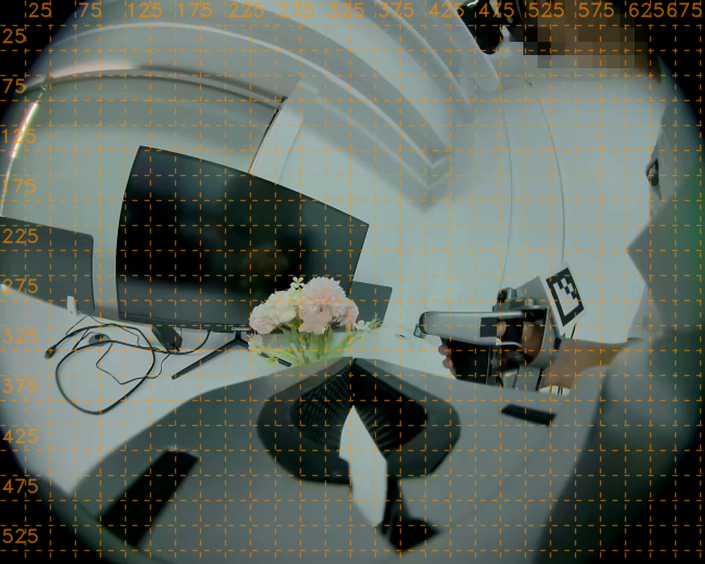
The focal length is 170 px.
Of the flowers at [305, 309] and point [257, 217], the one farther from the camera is point [257, 217].
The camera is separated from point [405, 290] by 1.04 meters.
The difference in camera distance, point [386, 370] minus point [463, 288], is -0.78 meters.
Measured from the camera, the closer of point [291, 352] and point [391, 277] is point [291, 352].
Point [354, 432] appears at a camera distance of 0.27 meters.
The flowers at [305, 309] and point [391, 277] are 0.80 meters apart.
